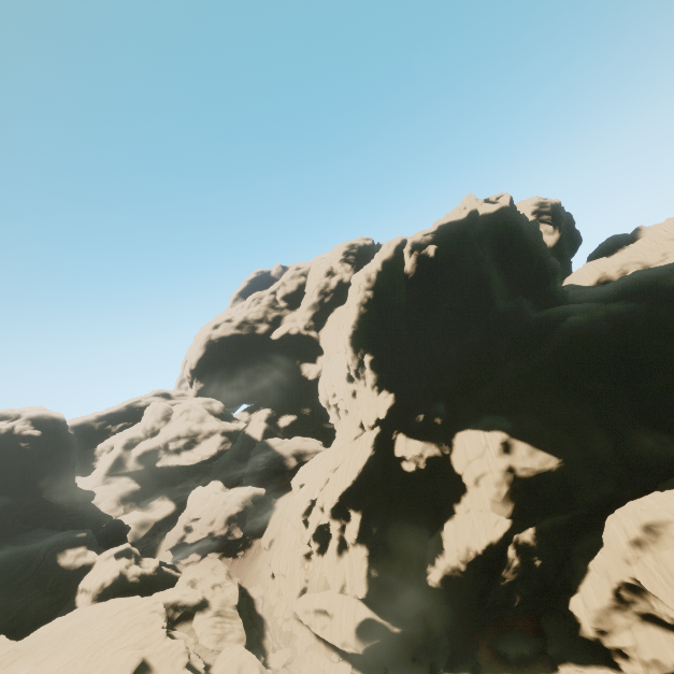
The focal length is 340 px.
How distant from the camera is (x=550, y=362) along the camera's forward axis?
41.7m

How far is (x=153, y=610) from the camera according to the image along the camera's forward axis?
37529 mm

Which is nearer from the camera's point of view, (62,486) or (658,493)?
(658,493)

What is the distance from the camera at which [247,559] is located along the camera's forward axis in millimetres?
56908

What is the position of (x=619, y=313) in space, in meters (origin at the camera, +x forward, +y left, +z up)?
(41.30, -33.93, 2.79)

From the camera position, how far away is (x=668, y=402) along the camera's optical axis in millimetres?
34905

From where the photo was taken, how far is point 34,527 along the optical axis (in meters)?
55.1

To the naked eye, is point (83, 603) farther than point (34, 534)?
No

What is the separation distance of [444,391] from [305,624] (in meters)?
31.4

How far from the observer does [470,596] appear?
32.9m

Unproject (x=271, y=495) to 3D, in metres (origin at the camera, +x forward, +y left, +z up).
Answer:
(79.04, 15.07, -36.55)

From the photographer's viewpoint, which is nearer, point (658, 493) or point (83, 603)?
point (658, 493)

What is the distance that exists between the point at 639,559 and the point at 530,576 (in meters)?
9.04

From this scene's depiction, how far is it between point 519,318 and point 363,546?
33769 mm

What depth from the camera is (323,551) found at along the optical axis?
44.3m

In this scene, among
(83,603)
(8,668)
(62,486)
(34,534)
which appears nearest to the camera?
(8,668)

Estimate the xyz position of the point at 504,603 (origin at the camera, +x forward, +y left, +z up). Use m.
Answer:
(30.58, -15.03, -23.89)

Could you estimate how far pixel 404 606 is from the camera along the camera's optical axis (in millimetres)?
35474

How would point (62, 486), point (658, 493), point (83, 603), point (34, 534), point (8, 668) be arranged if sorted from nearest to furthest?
point (658, 493)
point (8, 668)
point (83, 603)
point (34, 534)
point (62, 486)

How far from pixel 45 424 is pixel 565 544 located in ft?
278

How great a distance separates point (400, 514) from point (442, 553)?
5.59 m

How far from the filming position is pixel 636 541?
2442 centimetres

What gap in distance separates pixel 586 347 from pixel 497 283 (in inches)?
504
